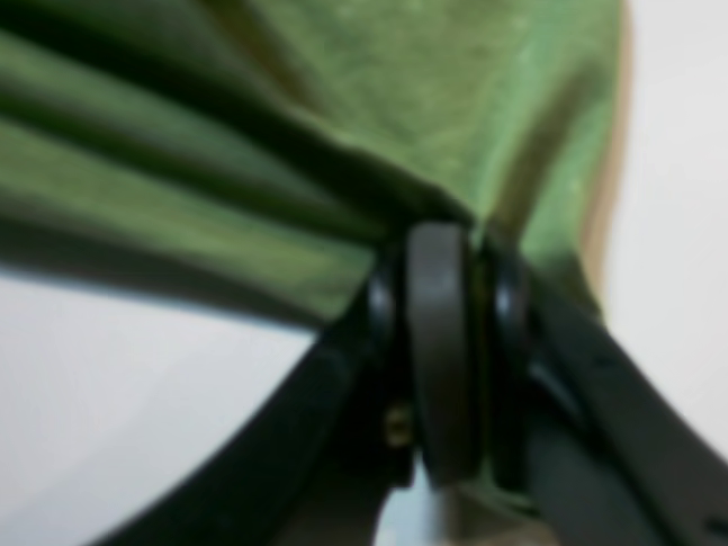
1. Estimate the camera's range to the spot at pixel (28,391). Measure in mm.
156 mm
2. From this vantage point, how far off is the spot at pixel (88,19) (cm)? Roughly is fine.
14 cm
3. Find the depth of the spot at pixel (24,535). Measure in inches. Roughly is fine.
6 in
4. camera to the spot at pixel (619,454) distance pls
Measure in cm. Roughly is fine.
6 cm
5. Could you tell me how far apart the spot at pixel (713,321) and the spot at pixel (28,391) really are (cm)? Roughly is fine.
16 cm
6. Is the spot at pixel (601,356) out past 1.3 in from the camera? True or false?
True
